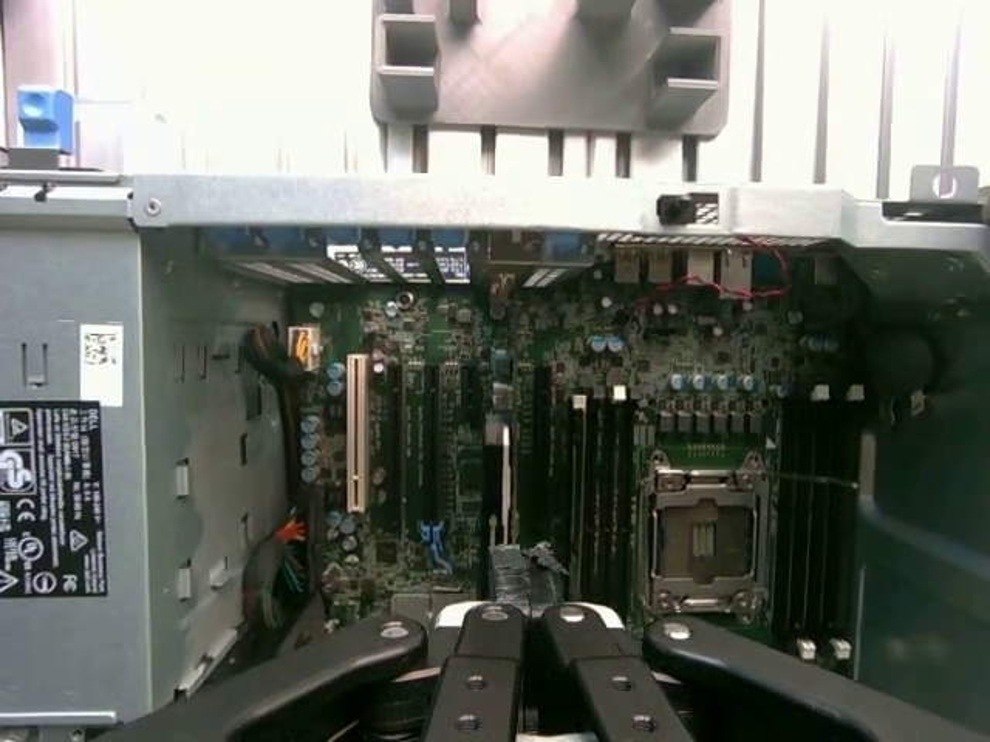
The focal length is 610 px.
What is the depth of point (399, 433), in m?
0.34
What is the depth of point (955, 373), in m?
0.28
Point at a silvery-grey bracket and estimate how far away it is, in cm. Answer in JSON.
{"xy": [936, 184], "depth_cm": 21.0}
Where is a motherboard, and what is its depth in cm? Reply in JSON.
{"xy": [590, 421], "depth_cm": 34.1}
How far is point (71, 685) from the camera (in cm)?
19.8
